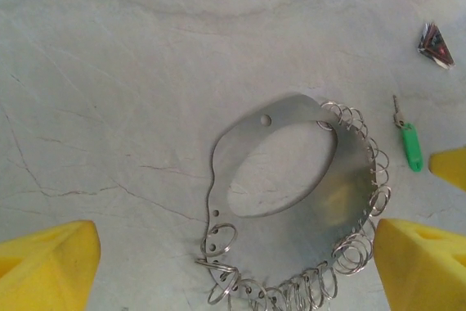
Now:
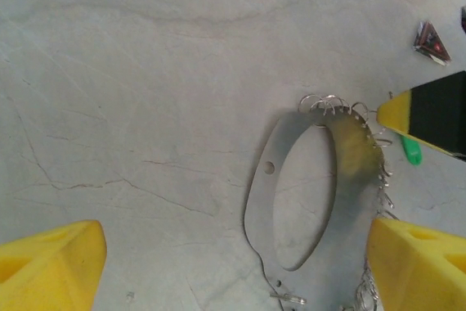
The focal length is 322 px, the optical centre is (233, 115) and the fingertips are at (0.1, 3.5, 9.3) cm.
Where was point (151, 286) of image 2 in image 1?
[146, 300]
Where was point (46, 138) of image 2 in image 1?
[36, 140]
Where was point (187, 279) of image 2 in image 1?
[184, 292]
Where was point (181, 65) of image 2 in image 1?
[183, 63]
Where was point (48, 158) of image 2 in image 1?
[38, 162]
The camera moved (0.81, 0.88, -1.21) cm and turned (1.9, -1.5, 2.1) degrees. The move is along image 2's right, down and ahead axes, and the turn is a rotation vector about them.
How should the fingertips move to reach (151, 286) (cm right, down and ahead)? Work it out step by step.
In image 1: (146, 300)
Lens distortion: small
Corrected for the turn = (146, 300) rotated by (-1.9, 1.5, -2.1) degrees = (160, 316)
Shift in y = 316 - 286 = 30 px
Pixels from centre = 316 - 115 = 201 px
Depth = (focal length * move down - pixels from centre * move ahead) / shift = (322 * 0.88 - 201 * (-1.21)) / 30 = (283.36 - (-243.21)) / 30 = 526.57 / 30 = 17.6 cm
Right of the camera = (x - centre x) * depth / focal length = (151 - 233) * 17.6 / 322 = -4.5 cm
Down from the camera = (y - centre y) * depth / focal length = (286 - 115) * 17.6 / 322 = 9.3 cm
Offset = (right, down, depth) - fingertips = (-4.5, 9.3, 17.6) - (0.1, 3.5, 9.3) = (-4.6, 5.8, 8.3) cm
Is that point where the fingertips would close? no
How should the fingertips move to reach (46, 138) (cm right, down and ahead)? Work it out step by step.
In image 1: (36, 140)
Lens distortion: small
Corrected for the turn = (36, 140) rotated by (-1.9, 1.5, -2.1) degrees = (48, 157)
Shift in y = 157 - 138 = 19 px
Pixels from centre = 157 - 115 = 42 px
Depth = (focal length * move down - pixels from centre * move ahead) / shift = (322 * 0.88 - 42 * (-1.21)) / 19 = (283.36 - (-50.82)) / 19 = 334.18 / 19 = 17.6 cm
Right of the camera = (x - centre x) * depth / focal length = (46 - 233) * 17.6 / 322 = -10.2 cm
Down from the camera = (y - centre y) * depth / focal length = (138 - 115) * 17.6 / 322 = 1.3 cm
Offset = (right, down, depth) - fingertips = (-10.2, 1.3, 17.6) - (0.1, 3.5, 9.3) = (-10.3, -2.2, 8.3) cm
Is that point where the fingertips would close? no
